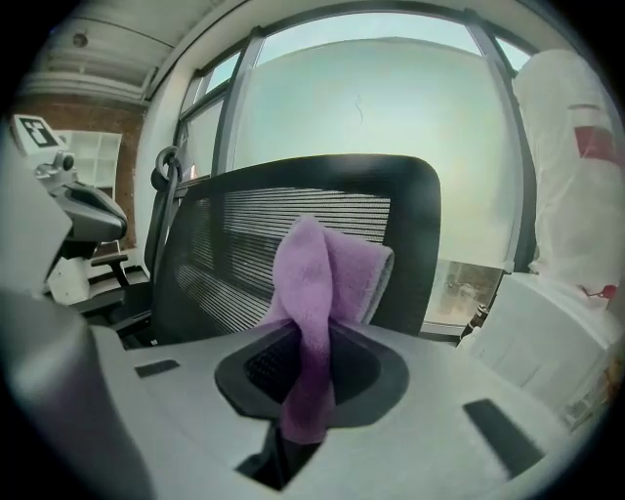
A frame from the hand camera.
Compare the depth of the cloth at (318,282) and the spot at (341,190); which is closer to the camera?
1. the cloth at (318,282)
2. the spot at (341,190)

1.

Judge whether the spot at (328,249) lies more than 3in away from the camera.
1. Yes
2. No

1.

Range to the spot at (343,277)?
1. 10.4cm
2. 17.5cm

1.

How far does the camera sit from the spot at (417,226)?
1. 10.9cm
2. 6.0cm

1.

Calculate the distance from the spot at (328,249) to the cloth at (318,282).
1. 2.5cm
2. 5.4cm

1.

